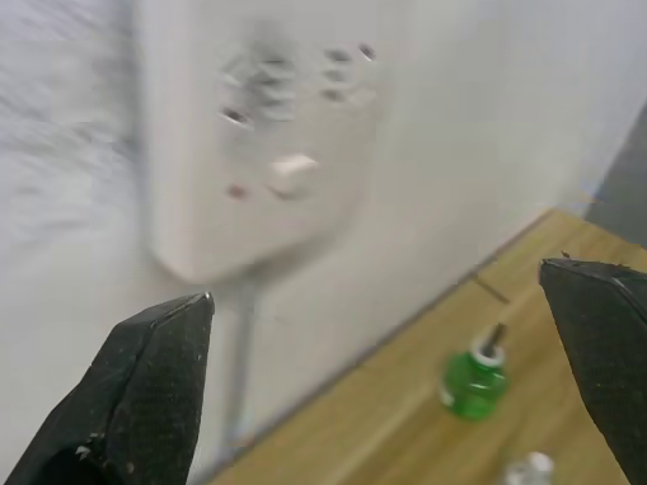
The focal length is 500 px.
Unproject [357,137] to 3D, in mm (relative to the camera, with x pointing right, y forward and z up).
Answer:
(15, 221, 45)

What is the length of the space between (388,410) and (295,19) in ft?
0.84

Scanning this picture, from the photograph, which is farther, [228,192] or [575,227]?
[575,227]

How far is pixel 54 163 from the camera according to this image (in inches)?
5.95

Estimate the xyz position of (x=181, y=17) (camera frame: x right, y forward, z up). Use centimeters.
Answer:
(-3.5, 12.7, 5.5)

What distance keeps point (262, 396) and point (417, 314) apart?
160 mm

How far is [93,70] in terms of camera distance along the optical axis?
0.14 m

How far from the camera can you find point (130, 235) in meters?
0.18

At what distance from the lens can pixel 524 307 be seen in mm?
436

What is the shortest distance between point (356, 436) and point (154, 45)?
25.8 cm

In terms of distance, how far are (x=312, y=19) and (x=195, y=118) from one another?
49mm

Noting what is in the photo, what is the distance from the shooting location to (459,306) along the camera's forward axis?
0.43 metres

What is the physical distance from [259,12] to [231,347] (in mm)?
177

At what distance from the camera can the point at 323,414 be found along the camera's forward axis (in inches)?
12.67

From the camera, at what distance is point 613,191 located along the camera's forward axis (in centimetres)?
75.2

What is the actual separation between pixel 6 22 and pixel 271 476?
0.816ft

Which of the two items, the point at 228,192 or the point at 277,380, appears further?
the point at 277,380

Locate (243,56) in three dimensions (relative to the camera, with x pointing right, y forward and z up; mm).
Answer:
(-23, 146, 53)

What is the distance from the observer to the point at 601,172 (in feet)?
2.36

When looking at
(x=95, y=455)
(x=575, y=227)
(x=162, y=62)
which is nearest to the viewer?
(x=95, y=455)

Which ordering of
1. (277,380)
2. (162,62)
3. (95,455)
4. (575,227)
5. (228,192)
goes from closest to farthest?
(95,455)
(162,62)
(228,192)
(277,380)
(575,227)

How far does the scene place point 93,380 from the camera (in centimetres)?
7.0
